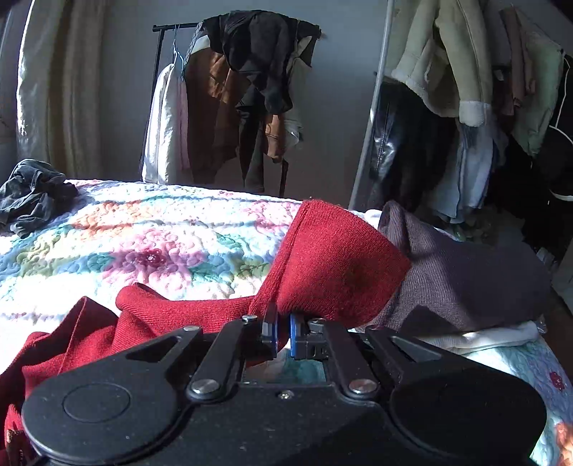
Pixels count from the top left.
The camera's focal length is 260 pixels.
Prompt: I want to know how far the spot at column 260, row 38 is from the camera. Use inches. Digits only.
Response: 24.6

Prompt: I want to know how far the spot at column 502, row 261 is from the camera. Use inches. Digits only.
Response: 12.7

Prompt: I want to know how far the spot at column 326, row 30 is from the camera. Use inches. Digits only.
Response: 30.5

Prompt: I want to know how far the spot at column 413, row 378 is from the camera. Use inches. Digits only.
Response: 2.2

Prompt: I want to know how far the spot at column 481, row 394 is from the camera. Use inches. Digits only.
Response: 1.8

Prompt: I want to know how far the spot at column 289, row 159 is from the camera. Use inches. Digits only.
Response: 36.9

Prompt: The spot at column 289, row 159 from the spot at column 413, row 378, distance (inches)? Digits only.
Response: 37.4

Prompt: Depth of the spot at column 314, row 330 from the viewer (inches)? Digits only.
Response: 4.1

